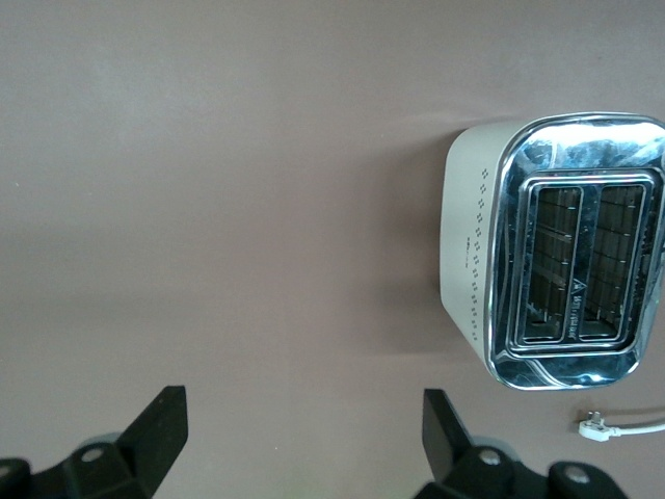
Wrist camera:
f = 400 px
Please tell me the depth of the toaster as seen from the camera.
Roughly 14.0in.
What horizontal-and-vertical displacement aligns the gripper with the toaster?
Approximately 8.2in to the right and 2.2in up.
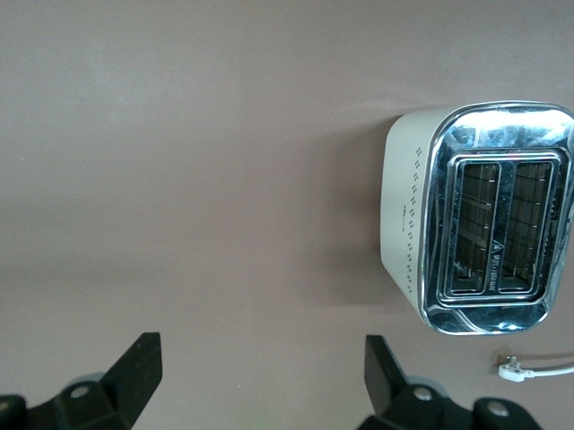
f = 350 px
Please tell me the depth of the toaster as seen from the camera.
Roughly 14.3in.
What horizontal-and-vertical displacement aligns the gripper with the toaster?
Approximately 8.3in to the right and 2.5in up.
